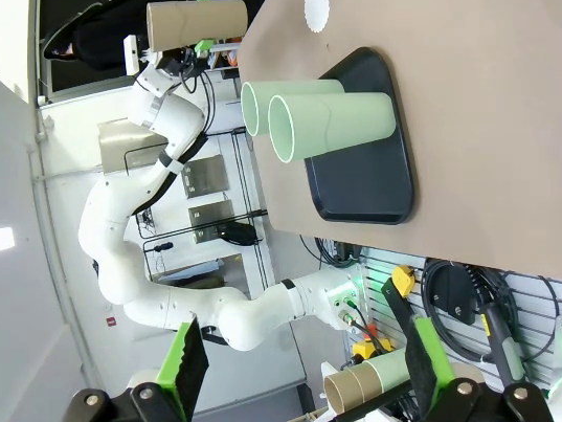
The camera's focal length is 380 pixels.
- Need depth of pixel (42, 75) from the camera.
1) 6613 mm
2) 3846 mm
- 2) 3846 mm
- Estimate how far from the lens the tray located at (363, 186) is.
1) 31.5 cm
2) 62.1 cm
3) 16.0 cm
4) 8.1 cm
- 2) 62.1 cm
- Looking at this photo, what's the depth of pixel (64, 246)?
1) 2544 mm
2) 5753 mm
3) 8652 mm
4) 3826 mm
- 4) 3826 mm
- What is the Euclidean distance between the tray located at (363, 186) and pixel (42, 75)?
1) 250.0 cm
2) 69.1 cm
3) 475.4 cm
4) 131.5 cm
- 3) 475.4 cm
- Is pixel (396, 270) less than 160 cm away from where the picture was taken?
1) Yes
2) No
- 1) Yes
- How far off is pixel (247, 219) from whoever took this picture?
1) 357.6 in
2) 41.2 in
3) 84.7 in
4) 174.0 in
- 4) 174.0 in
